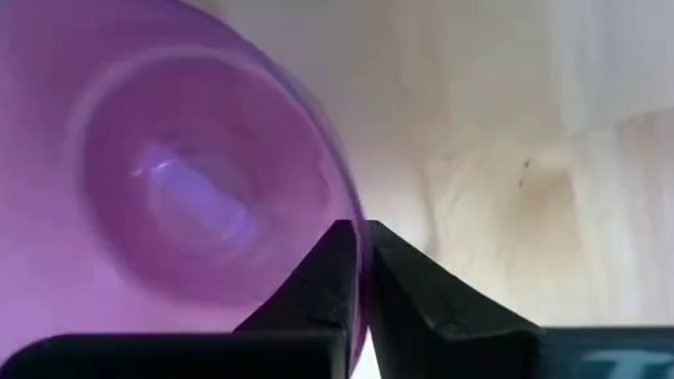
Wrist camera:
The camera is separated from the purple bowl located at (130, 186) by 13.9 centimeters.
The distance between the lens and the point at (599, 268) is 14.6 centimeters.
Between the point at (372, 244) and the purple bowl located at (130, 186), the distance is 9.0 centimeters.
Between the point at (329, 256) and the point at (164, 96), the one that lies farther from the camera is the point at (164, 96).
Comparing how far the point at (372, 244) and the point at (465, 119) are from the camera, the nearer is the point at (372, 244).
